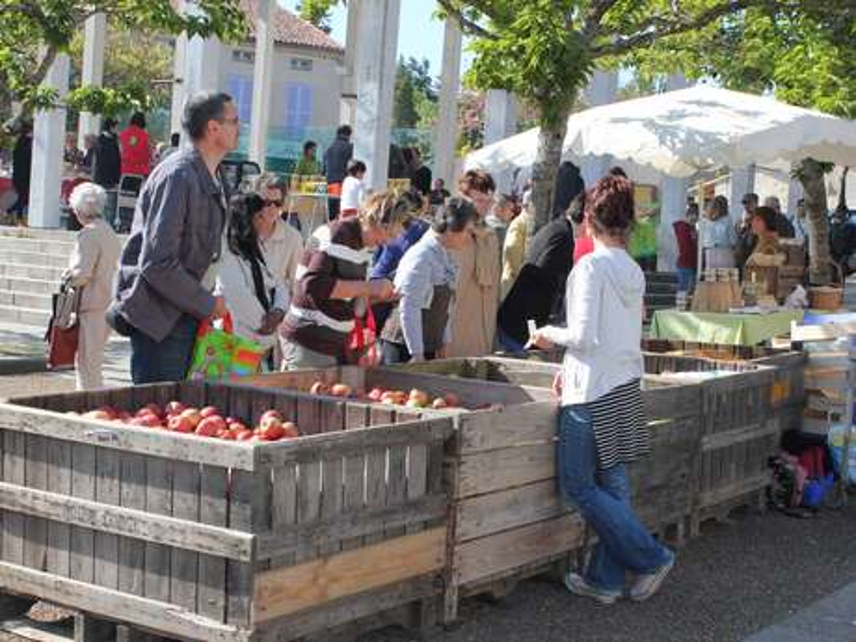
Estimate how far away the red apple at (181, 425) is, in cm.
569.1
